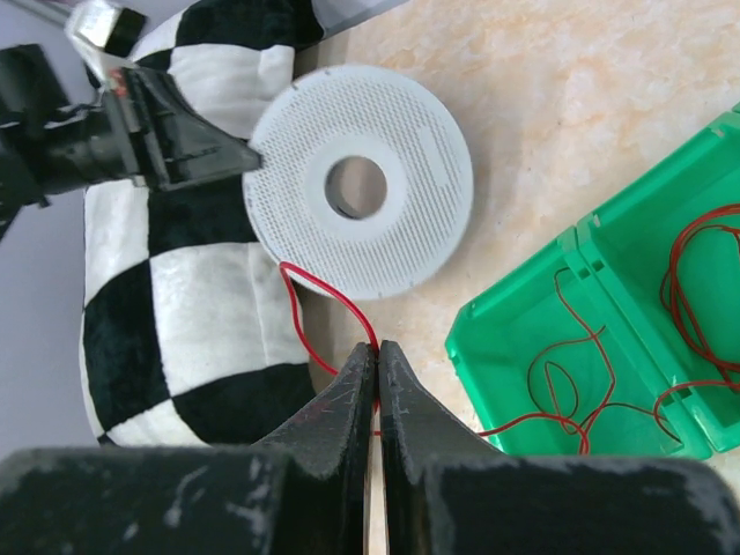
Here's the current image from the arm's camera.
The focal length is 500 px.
Q: Which sits closer to the camera, the spool at (359, 178) or the tray at (481, 335), in this frame? Reply in plain English.
A: Looking at the spool at (359, 178) and the tray at (481, 335), what sits nearer the lens is the tray.
Q: Which sits closer to the camera, the point at (722, 167) or the point at (433, 132), in this frame? Reply in plain English.
A: Looking at the point at (722, 167) and the point at (433, 132), what sits nearer the lens is the point at (722, 167).
Q: Which sits closer to the camera, the point at (211, 86) or the point at (600, 123), in this frame? Reply in plain English.
A: Looking at the point at (211, 86) and the point at (600, 123), what sits nearer the lens is the point at (600, 123).
